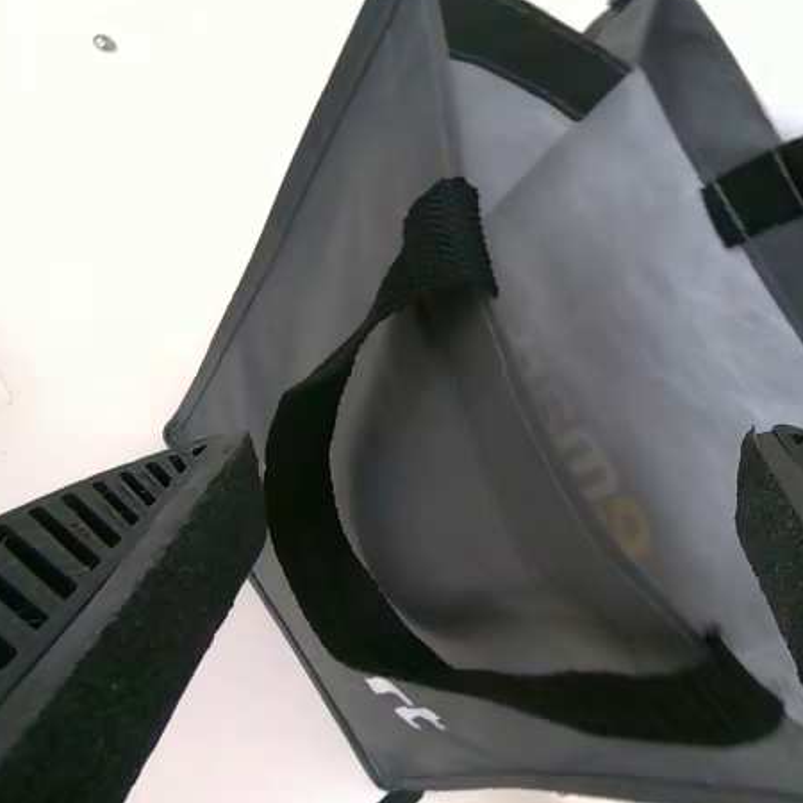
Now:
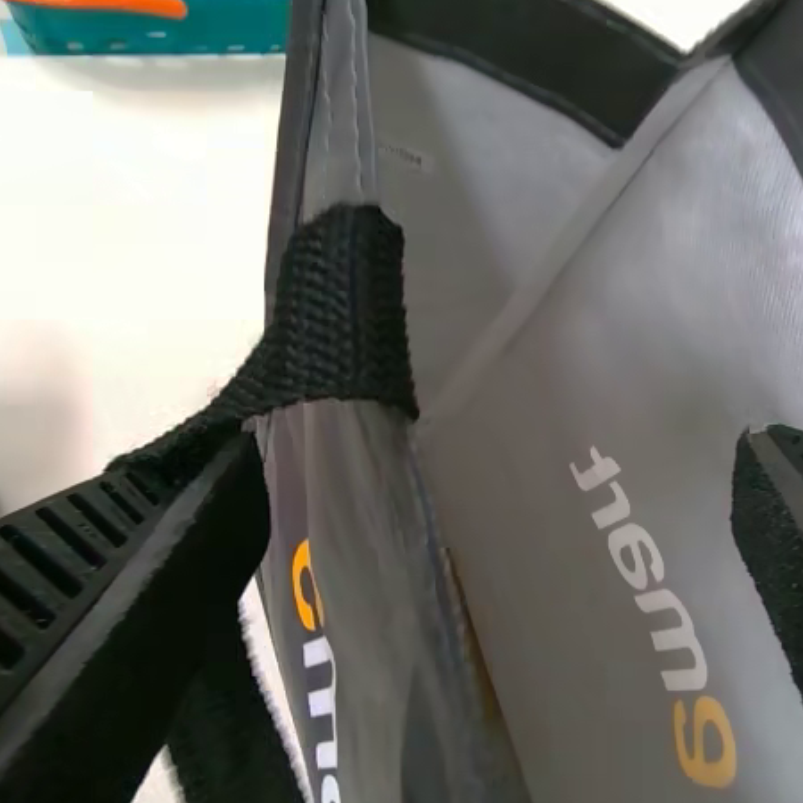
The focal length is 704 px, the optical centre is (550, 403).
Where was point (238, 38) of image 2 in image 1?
out of view
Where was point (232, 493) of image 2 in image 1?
on the gripper
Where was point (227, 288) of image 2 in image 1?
out of view
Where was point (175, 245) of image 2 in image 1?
out of view
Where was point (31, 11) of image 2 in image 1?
out of view
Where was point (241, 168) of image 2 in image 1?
out of view
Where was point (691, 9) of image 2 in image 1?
out of view
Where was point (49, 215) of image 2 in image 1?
out of view
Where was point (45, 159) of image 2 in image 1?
out of view
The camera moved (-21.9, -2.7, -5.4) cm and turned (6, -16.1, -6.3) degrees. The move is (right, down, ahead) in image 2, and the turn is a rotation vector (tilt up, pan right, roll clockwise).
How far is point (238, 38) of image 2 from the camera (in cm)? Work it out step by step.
Match in image 1: out of view, so can't triangulate
Depth by eye ≈ 57.8 cm
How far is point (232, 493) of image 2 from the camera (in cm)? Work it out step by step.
Match in image 1: it moves with the camera, so can't triangulate
Depth by eye ≈ 10.3 cm
